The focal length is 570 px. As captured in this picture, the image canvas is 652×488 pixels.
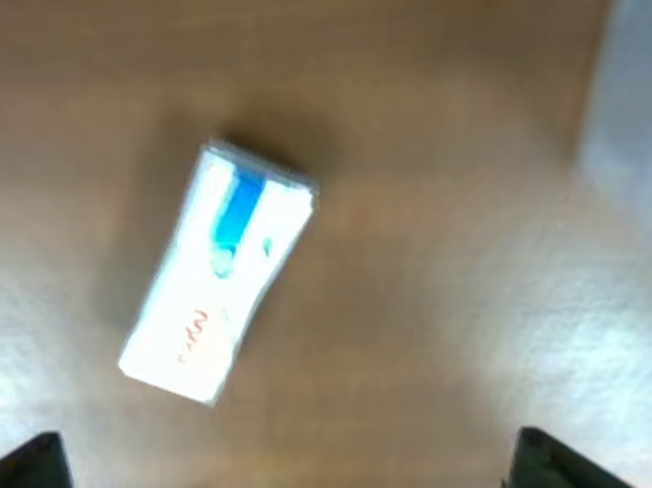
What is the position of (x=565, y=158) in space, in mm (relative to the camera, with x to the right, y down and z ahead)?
(114, -40, 279)

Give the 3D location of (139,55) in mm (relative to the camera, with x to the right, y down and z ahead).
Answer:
(-82, -82, 247)

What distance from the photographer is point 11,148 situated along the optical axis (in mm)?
258

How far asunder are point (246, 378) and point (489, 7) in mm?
221

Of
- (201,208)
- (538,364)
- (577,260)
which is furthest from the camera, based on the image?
(538,364)

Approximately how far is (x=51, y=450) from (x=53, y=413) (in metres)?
0.268

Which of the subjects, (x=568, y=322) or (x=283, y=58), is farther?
(x=568, y=322)

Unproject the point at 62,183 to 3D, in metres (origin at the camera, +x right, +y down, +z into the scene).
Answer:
(-0.126, -0.029, 0.266)

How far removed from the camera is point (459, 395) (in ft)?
1.089

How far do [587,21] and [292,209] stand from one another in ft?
0.498

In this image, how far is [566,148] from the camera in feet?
0.908

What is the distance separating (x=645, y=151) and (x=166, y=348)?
0.816ft

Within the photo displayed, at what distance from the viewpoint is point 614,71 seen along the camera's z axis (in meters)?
0.264

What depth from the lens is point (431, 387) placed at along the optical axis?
12.92 inches

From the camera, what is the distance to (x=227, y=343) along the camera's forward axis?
27.1cm

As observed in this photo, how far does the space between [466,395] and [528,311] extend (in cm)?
6.2

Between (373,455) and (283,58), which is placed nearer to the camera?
(283,58)

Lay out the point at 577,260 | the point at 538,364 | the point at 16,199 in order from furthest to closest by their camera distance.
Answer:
the point at 538,364 > the point at 577,260 > the point at 16,199

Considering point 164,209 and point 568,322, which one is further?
point 568,322

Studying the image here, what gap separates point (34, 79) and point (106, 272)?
0.097 m

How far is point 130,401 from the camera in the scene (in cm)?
31.9

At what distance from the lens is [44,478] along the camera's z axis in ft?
0.272

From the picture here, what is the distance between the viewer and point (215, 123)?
261 millimetres
